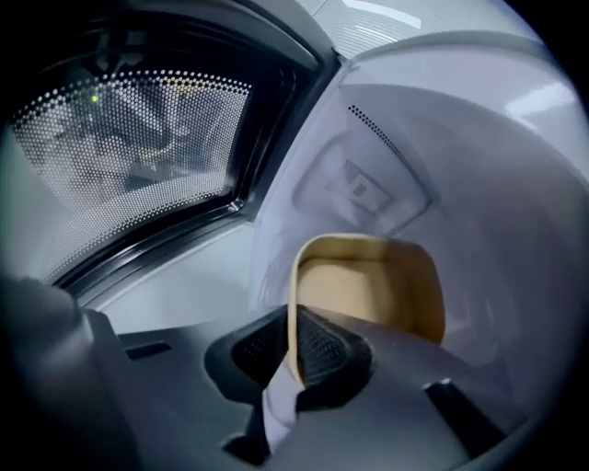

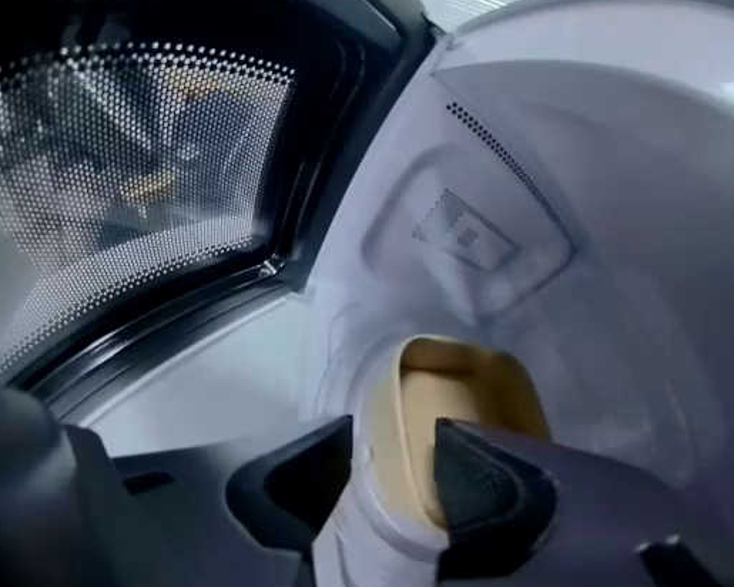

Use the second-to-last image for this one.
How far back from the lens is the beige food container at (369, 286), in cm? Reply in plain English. Along the camera's viewing axis, the beige food container at (369, 286) is 14.0 cm out.
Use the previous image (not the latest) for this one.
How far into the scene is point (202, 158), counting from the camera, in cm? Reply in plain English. The picture puts point (202, 158) at a depth of 10.1 cm.
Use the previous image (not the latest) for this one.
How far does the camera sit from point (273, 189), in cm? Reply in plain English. The depth of point (273, 189) is 18.0 cm.
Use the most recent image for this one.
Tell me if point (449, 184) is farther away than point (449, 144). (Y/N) Y
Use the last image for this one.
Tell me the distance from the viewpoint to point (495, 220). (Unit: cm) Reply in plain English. The camera sees point (495, 220) at a depth of 18.8 cm.
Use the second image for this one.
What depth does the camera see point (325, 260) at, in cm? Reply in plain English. The camera sees point (325, 260) at a depth of 19.7 cm.
